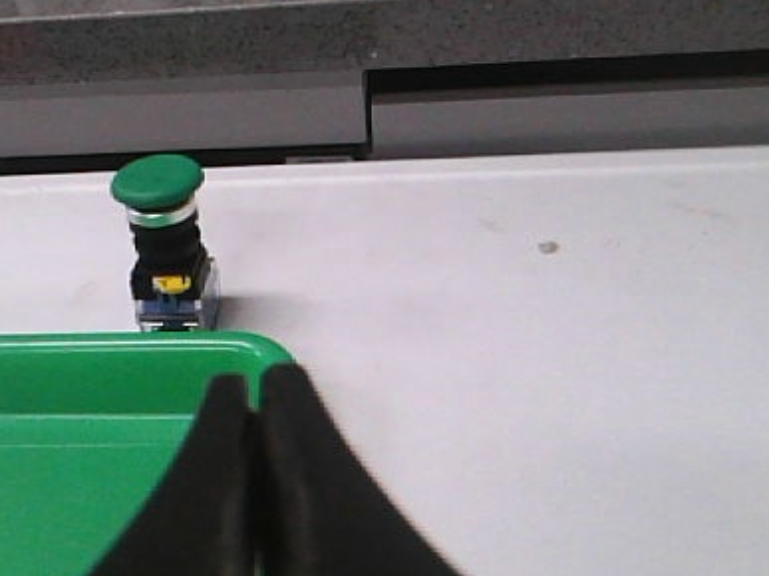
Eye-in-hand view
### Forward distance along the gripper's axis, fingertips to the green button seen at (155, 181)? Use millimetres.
274

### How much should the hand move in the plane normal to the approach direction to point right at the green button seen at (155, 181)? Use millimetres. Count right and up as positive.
[-43, -70]

